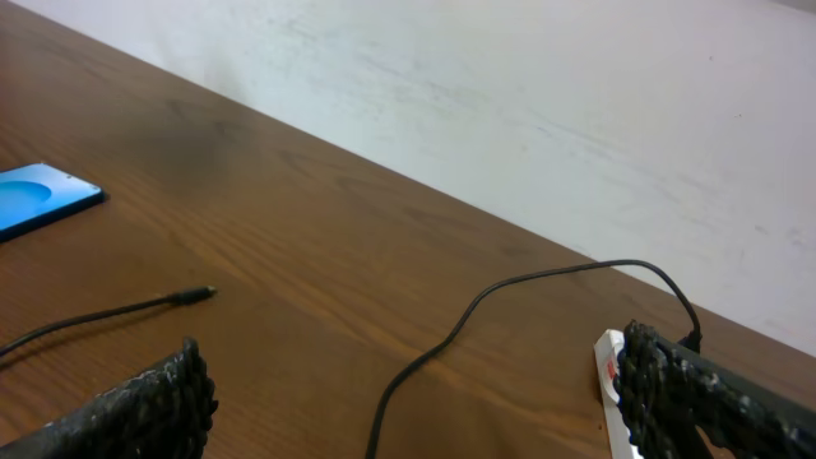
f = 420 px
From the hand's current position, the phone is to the left.
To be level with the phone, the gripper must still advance 247 mm.
